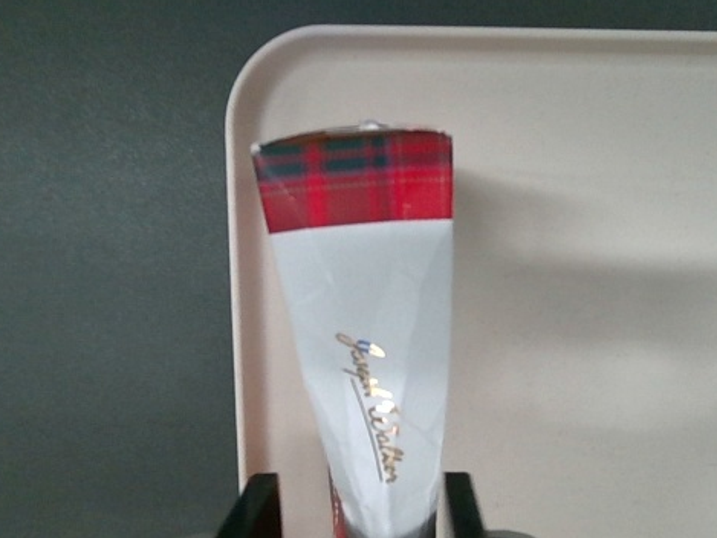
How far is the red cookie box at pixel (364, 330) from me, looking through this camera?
5.3 in
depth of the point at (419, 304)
5.2 in
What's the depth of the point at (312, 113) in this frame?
8.6 in
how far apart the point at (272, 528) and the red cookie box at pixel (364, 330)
2.3 in
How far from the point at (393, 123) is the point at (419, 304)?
4.1 in
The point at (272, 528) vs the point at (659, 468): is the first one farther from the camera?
No
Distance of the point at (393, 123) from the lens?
8.6 in
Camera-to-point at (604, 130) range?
8.4 in
